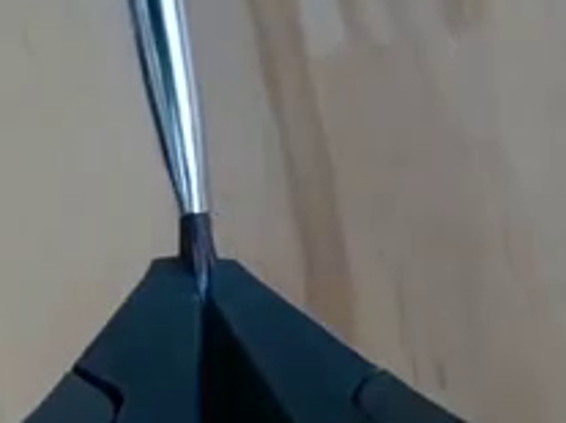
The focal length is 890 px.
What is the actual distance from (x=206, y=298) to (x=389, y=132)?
4.51 inches

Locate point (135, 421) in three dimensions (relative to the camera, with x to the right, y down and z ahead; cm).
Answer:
(-1.1, 1.6, 6.6)

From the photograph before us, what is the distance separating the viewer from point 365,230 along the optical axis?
0.202 m

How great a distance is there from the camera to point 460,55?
7.83 inches

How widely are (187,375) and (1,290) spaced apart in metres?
0.145

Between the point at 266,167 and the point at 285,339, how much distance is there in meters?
0.120

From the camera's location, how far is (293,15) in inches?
7.89

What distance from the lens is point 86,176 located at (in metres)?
0.205

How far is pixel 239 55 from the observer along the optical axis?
0.201 m

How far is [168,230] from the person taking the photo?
20.4 centimetres

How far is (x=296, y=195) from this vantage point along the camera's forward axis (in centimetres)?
20.3

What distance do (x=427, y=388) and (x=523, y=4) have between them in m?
0.085

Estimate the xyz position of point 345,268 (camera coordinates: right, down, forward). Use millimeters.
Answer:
(13, 12, 203)

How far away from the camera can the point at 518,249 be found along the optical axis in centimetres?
20.1

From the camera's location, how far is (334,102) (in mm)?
201

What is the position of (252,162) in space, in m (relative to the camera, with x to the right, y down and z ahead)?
(-0.007, -0.011, 0.203)

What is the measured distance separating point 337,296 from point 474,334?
0.029 metres

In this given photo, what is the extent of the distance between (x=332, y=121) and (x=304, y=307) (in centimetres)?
4.2
